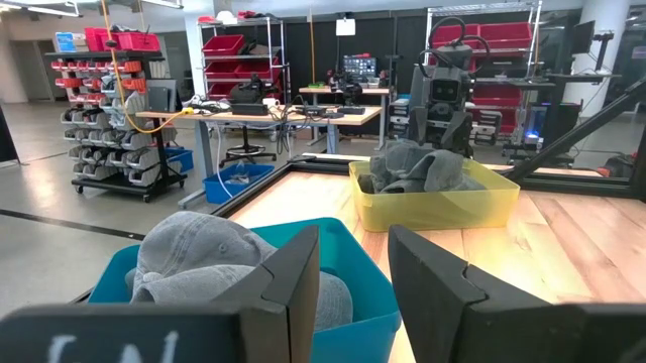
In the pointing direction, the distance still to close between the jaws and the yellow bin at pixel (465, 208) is 341 mm.
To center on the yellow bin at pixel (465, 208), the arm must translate right.
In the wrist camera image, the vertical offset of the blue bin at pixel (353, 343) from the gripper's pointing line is 147 mm down.
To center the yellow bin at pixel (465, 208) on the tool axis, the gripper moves 193 mm right and 139 mm down.
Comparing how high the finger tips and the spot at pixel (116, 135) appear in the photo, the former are lower.
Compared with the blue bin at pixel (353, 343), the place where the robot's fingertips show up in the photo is higher.
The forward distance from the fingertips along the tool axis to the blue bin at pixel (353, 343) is 100 mm.
